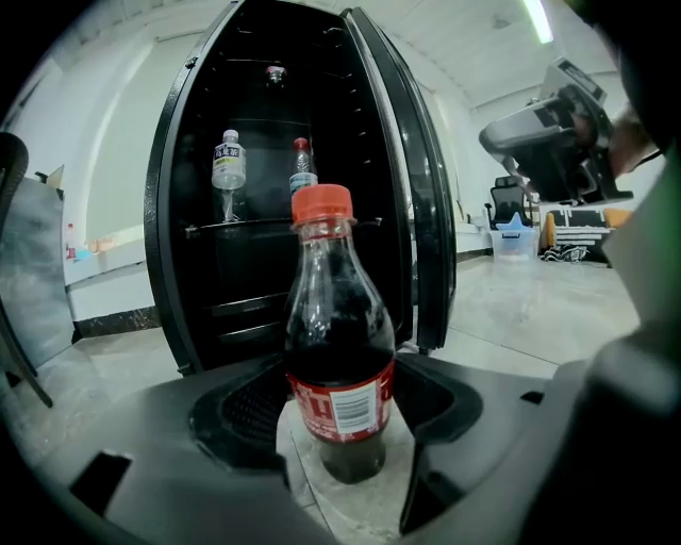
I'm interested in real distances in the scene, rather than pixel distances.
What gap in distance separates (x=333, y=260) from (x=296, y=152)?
39.1 cm

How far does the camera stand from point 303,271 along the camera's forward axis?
75mm

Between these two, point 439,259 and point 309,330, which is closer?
point 309,330

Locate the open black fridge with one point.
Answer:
[267, 235]

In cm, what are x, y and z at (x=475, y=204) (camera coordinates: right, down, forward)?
(172.3, -90.4, 160.7)

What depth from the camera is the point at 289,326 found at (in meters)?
0.074

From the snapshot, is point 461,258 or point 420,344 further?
point 461,258

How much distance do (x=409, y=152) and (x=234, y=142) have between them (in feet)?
1.053

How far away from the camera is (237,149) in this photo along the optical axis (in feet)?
0.722

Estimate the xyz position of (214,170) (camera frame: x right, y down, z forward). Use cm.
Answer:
(-22.4, -18.5, 21.0)

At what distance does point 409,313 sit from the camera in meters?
0.295

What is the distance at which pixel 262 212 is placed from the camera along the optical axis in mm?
436

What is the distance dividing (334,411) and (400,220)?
0.286m

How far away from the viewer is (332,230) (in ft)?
0.236

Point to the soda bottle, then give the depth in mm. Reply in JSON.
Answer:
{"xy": [338, 363], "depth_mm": 61}

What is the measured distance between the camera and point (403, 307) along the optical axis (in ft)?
0.945

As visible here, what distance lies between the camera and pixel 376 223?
297 millimetres

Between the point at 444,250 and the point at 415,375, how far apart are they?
0.216m

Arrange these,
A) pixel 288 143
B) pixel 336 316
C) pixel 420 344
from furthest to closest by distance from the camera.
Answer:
pixel 288 143 → pixel 420 344 → pixel 336 316
